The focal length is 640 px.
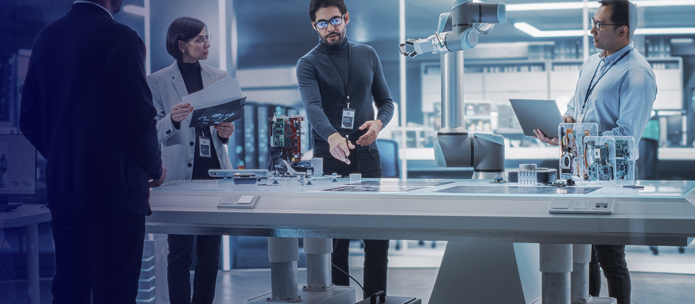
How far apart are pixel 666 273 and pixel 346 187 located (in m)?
3.93

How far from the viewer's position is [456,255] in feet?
8.28

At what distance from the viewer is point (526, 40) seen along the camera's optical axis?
5687mm

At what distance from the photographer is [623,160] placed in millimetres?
2094

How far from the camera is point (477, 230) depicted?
1660 mm

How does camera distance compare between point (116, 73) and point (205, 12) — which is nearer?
point (116, 73)

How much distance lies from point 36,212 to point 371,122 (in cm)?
134

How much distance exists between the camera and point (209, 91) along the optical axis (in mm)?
2253

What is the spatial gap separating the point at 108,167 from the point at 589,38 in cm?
492

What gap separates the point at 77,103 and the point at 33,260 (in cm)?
53

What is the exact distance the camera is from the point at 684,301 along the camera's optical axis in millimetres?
4107

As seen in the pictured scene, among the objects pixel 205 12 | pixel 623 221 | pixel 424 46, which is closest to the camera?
pixel 623 221

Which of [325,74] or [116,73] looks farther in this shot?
[325,74]

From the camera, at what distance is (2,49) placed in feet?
5.54

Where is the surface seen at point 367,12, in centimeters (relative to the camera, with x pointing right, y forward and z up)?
(16, 526, 115)

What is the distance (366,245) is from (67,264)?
1394mm

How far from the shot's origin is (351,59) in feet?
9.29

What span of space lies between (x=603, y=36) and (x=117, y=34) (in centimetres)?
199

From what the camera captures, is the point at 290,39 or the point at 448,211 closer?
the point at 448,211

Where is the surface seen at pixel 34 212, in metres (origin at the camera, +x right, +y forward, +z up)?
(-0.85, 1.72, -0.17)

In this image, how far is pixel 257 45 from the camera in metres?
5.16

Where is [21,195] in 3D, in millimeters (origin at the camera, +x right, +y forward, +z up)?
(-883, 1703, -117)

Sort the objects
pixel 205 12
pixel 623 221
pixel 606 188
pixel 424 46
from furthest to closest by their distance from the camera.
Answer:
pixel 205 12
pixel 424 46
pixel 606 188
pixel 623 221
